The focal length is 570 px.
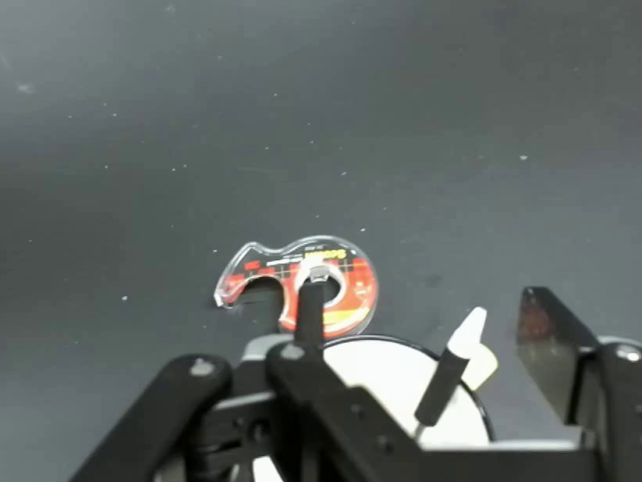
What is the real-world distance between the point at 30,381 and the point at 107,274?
0.234ft

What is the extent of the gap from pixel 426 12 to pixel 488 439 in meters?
0.361

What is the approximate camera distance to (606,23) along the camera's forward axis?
0.467 metres

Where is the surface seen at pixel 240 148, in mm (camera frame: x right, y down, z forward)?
(-55, -63, 392)

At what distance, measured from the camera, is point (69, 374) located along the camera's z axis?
1.022ft

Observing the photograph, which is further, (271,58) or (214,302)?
(271,58)

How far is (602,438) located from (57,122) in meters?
0.399

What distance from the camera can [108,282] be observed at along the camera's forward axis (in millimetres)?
339

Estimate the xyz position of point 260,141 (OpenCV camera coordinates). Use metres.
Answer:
(-0.041, -0.068, 0.395)

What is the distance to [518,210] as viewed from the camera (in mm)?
374

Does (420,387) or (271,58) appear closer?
(420,387)

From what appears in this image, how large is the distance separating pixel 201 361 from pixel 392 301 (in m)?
0.233

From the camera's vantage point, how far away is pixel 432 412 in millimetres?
208

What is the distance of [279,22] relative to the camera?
0.455 metres

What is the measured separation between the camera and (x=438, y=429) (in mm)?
217

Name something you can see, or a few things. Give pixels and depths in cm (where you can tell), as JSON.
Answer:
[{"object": "clear-and-red tape dispenser", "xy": [359, 281]}, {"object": "pen", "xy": [445, 379], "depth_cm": 20.5}, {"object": "cup", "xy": [378, 367], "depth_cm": 22.8}]

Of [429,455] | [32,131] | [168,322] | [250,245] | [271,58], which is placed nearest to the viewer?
[429,455]

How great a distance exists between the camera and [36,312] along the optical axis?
0.328 meters
